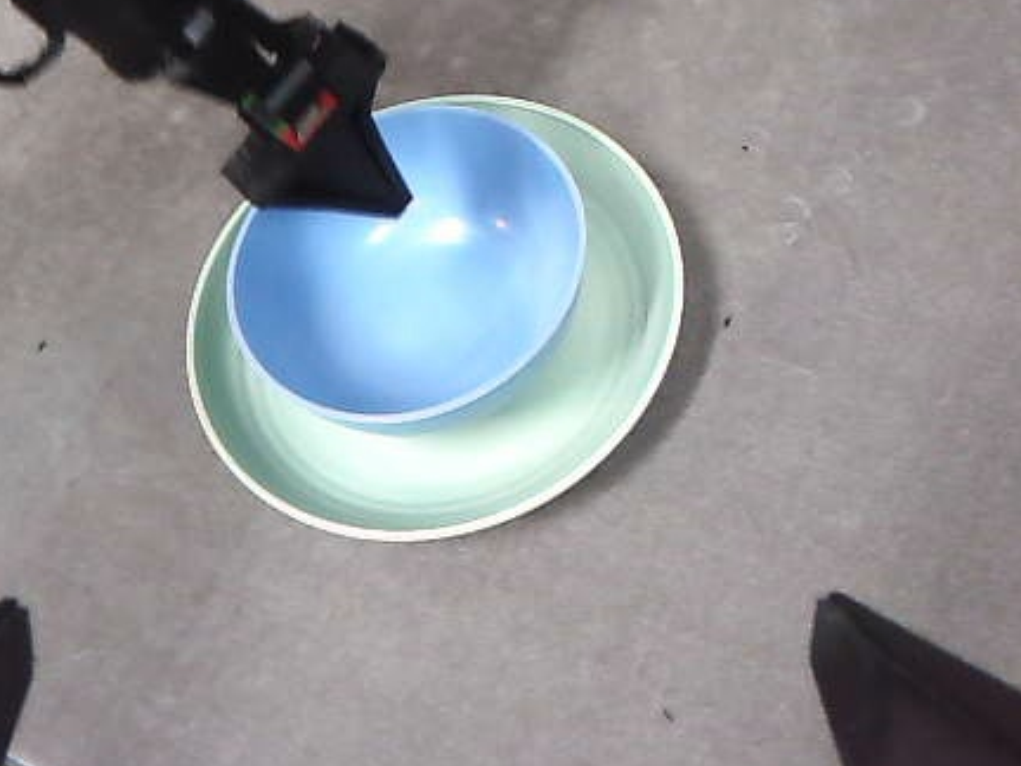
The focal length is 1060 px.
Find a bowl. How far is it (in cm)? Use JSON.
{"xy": [402, 282], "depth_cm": 45.0}
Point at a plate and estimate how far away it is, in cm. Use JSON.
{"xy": [620, 320], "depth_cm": 41.8}
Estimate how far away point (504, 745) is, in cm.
35.9
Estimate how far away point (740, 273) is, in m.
0.42
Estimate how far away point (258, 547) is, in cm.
41.4
